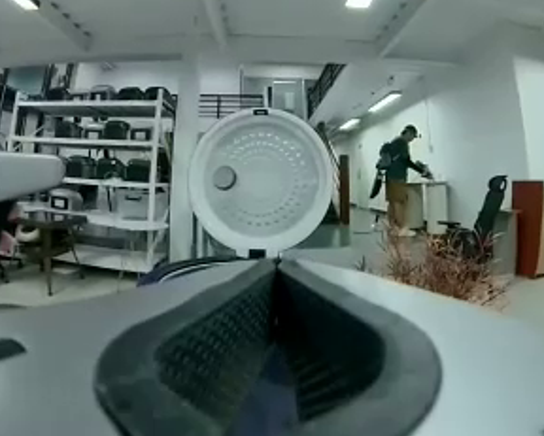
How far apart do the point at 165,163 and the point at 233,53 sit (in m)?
1.553

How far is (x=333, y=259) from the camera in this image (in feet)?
11.365

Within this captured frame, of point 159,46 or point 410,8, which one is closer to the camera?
point 410,8

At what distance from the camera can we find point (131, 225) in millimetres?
2561

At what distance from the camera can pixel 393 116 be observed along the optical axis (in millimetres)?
4632

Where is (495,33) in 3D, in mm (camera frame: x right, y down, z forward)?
(2659, -1934, 2271)

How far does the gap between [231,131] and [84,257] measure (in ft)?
9.985

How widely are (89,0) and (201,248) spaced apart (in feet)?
9.205

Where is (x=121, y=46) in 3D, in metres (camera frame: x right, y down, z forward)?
(-1.993, -2.072, 2.942)

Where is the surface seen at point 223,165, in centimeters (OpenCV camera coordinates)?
(-9.2, -9.7, 53.0)

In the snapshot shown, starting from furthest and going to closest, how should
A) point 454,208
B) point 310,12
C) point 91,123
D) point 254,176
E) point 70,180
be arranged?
point 454,208, point 91,123, point 70,180, point 310,12, point 254,176

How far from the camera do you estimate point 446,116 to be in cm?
345.4

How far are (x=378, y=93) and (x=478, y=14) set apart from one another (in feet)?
7.525

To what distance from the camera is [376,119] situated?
4.839 metres

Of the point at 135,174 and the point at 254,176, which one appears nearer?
the point at 254,176

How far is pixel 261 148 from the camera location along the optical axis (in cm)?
52.2

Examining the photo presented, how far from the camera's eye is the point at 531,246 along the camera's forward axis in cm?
236.8

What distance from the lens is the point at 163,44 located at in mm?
2948

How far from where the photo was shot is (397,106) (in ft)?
14.546

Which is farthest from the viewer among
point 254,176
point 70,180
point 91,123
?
point 91,123

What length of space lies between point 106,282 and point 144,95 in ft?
6.575

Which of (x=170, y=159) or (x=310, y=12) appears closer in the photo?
(x=310, y=12)

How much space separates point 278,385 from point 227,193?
34.2 cm
